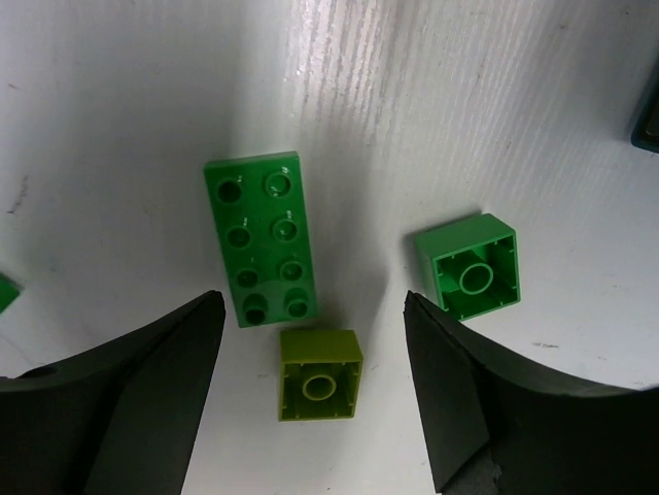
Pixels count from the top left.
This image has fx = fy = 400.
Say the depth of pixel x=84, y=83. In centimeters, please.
12.0 centimeters

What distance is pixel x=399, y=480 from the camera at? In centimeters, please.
22.8 centimeters

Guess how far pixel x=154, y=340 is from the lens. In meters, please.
0.094 meters

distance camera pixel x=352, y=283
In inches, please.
6.5 inches

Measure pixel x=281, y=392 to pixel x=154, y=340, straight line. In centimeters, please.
7.2 centimeters

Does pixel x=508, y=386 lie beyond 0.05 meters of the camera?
Yep

